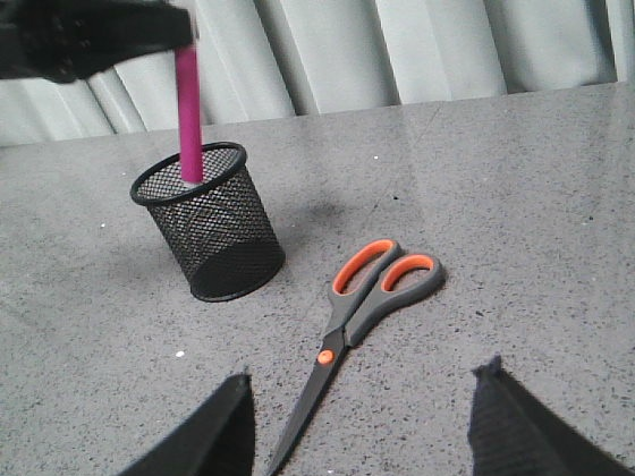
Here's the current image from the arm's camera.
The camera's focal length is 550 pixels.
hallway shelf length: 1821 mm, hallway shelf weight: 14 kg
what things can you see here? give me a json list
["scissors", "black mesh cup", "pink stick-like object", "black gripper", "speckled grey countertop", "white ridged panel"]
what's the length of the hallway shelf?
1821 mm
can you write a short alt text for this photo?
gripper holding a pink object over a mesh cup, scissors nearby
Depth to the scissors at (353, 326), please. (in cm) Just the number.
36.3
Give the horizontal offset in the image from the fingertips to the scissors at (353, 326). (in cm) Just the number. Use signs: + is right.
-0.7
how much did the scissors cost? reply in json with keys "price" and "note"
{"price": null, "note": "can't tell the price from the photo"}
